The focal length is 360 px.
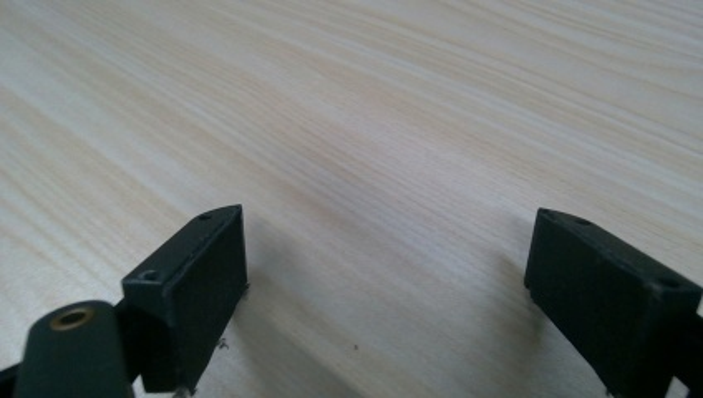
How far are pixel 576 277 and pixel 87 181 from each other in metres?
0.149

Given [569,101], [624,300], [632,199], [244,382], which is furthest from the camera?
[569,101]

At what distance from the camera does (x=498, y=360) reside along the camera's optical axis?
0.321 ft

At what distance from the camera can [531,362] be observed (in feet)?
0.321

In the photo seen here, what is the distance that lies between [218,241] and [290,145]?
0.063 metres

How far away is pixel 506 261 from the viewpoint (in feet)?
0.363

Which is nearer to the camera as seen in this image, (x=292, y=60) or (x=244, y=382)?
(x=244, y=382)

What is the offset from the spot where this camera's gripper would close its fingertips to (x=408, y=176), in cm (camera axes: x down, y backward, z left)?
(-1.4, -1.3, -1.1)

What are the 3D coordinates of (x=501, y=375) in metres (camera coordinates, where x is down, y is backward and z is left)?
(0.048, -0.096, -0.040)

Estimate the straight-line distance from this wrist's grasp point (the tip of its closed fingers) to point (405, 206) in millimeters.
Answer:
12

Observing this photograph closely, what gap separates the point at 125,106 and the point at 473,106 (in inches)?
5.35

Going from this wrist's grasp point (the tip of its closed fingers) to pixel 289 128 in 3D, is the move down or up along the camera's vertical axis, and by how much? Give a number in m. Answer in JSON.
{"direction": "up", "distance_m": 0.033}

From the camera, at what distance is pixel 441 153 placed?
0.129 m

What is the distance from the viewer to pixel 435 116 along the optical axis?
137 millimetres

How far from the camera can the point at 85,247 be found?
113 millimetres

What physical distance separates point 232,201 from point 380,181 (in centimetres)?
5.0

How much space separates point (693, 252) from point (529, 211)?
0.050 m

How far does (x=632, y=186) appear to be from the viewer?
0.403 feet

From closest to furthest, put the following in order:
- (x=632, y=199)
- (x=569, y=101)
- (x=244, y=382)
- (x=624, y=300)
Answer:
(x=624, y=300) < (x=244, y=382) < (x=632, y=199) < (x=569, y=101)

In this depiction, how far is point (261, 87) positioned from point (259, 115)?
0.048 ft

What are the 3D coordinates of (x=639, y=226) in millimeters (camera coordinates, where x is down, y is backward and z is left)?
(9, -116, -93)

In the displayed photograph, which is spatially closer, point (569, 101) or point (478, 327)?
point (478, 327)

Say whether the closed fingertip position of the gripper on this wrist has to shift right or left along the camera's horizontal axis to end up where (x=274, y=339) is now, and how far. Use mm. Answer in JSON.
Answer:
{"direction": "left", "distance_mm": 30}

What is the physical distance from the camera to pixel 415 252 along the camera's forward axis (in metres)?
0.112

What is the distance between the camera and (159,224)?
11.7 cm

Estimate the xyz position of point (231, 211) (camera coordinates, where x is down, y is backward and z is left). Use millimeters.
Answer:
(3, -85, 28)

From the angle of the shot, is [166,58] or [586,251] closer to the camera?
[586,251]
